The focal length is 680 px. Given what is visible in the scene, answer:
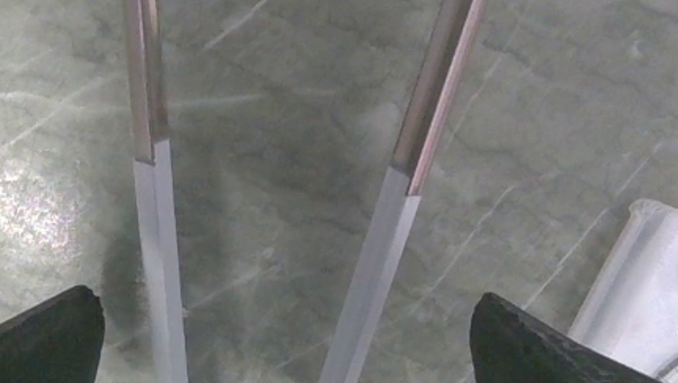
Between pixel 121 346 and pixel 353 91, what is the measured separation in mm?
81

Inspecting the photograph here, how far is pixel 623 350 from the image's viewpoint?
0.556ft

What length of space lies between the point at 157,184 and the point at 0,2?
0.05 m

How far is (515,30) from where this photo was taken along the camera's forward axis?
14.8 centimetres

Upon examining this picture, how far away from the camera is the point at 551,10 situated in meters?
0.15

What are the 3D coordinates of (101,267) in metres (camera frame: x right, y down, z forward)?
(-0.054, 0.017, 0.152)

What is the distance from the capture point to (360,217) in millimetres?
156

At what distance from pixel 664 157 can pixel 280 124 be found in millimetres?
89

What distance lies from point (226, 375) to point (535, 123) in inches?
3.69

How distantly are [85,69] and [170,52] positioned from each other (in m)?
0.02

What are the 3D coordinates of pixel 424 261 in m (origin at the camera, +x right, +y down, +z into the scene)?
(0.020, 0.017, 0.160)

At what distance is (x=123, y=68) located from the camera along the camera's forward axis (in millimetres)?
141

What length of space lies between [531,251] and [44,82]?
116 mm

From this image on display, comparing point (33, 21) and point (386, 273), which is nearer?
point (33, 21)

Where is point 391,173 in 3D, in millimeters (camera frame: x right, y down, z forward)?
(12, -4, 154)

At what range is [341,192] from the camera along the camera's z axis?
0.15 metres

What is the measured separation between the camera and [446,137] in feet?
0.50

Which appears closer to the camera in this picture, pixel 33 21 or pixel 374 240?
pixel 33 21

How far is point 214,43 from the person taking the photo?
14.2 centimetres

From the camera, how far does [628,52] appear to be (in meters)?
0.15
